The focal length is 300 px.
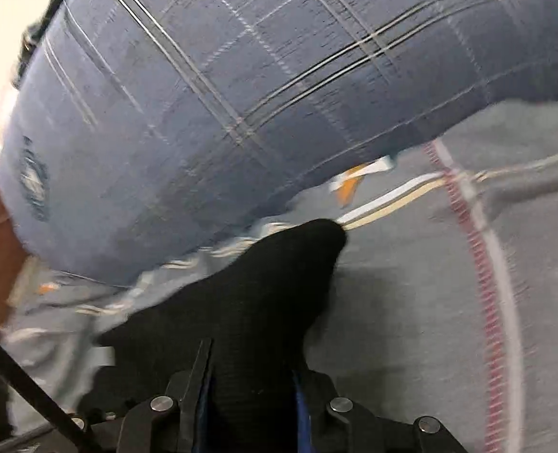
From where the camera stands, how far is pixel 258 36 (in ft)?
0.793

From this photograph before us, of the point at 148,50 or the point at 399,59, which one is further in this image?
the point at 148,50

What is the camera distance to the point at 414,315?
0.141 meters

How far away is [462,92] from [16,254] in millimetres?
966

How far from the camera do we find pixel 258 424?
0.279ft

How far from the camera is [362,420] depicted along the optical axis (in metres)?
0.066

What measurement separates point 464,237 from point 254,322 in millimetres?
128

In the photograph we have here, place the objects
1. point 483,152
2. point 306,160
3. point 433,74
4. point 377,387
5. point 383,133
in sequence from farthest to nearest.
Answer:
point 306,160 → point 383,133 → point 433,74 → point 483,152 → point 377,387

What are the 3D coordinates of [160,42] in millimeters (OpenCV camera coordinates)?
(-121, -209, 262)

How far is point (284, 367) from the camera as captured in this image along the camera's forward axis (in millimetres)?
105

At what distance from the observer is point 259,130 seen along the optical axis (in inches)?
11.43

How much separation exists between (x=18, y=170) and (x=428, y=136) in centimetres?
68.1

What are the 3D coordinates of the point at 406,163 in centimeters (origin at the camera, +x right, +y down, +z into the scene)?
(11.0, -5.6, 23.3)

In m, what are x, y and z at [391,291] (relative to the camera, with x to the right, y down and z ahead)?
(0.066, 0.036, 0.160)

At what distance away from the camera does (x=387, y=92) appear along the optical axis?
0.242m

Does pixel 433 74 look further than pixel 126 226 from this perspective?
No

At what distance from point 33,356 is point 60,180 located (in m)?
0.326

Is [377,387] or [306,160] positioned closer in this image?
[377,387]

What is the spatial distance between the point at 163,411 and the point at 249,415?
0.034 metres

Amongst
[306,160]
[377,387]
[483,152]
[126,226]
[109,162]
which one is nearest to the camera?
[377,387]

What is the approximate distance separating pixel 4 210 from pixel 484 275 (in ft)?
3.290

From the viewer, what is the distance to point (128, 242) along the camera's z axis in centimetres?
41.3

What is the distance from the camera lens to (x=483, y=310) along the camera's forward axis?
11.7 cm
